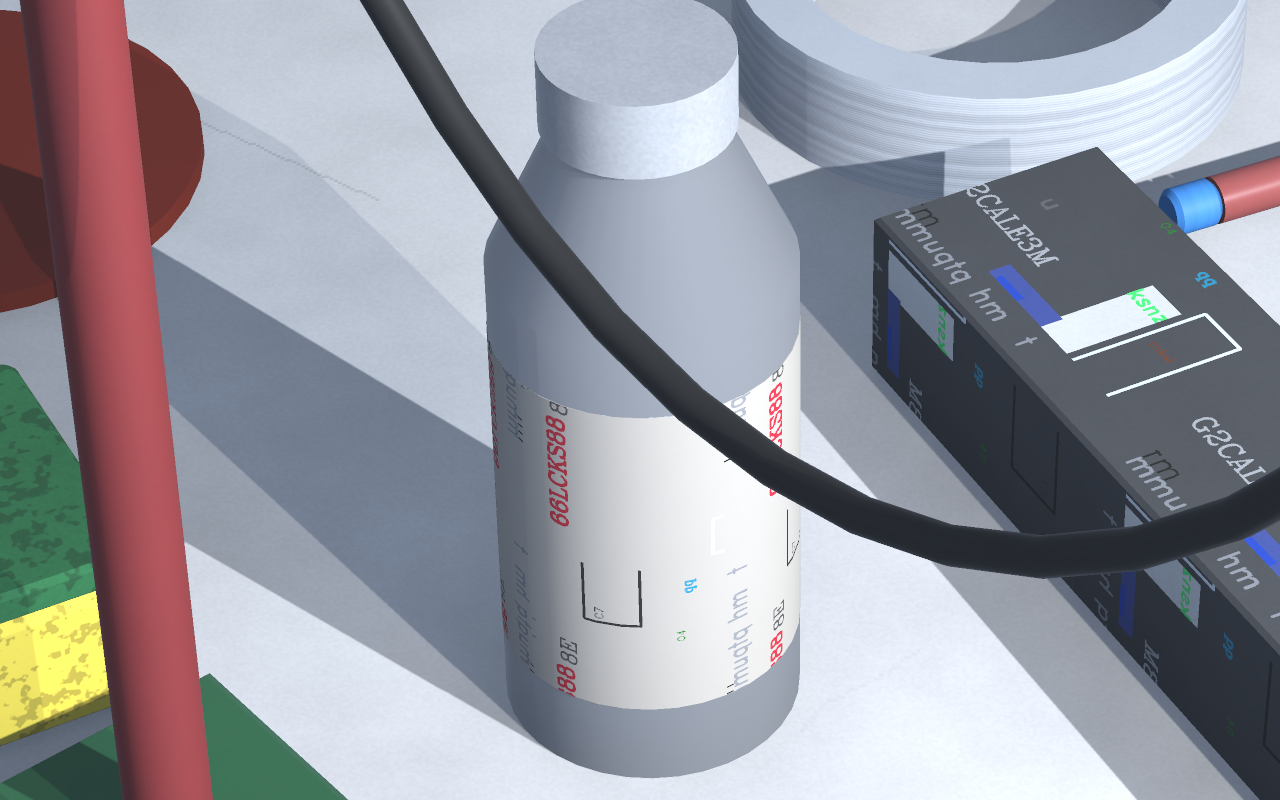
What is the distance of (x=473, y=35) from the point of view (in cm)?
89.1

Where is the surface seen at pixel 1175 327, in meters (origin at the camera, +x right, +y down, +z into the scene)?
(0.090, -0.012, 0.759)

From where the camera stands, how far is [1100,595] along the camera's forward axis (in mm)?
749

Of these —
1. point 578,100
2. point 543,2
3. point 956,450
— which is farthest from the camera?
point 543,2

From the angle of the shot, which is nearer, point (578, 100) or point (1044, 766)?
point (578, 100)

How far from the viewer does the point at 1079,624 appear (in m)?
0.75

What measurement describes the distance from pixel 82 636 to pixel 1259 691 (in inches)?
7.37

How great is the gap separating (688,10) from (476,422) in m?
0.14

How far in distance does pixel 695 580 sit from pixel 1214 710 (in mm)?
88

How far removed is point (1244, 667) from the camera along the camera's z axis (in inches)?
27.91

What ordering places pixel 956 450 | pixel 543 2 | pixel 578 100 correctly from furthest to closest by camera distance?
pixel 543 2
pixel 956 450
pixel 578 100

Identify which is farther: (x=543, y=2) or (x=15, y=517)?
(x=543, y=2)

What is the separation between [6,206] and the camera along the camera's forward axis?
84.4 cm

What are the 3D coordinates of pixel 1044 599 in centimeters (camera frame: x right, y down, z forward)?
(6.8, 3.3, 75.8)

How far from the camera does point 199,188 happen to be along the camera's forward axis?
85.4cm

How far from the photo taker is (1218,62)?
0.85 meters

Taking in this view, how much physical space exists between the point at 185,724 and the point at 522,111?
22.5cm

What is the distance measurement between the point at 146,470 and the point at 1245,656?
0.586 ft

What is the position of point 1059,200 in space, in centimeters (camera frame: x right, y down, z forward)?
(7.3, -3.5, 78.8)

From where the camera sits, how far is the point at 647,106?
25.80 inches

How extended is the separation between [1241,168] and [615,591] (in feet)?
0.63

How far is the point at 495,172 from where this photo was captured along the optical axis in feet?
1.73

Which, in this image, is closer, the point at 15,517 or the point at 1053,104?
the point at 15,517
